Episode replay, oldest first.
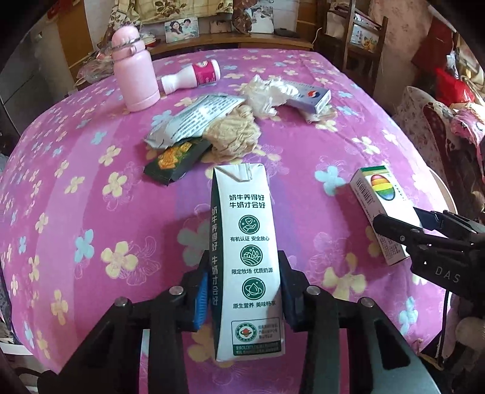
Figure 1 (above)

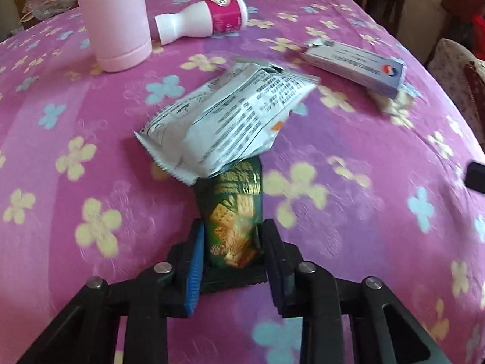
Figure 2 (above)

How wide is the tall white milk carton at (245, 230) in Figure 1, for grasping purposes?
Approximately 3.6 cm.

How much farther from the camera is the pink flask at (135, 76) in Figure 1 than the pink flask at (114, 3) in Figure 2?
6.3 cm.

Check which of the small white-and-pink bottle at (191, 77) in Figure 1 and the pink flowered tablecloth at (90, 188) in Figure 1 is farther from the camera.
The small white-and-pink bottle.

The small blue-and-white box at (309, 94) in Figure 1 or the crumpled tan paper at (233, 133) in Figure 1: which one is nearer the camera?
The crumpled tan paper.

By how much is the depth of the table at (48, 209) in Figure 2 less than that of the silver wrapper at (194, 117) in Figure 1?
6.3 cm.

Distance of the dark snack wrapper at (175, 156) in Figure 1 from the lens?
Approximately 17.9 cm.

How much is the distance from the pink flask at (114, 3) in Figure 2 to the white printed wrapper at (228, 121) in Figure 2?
Approximately 16.0 cm.

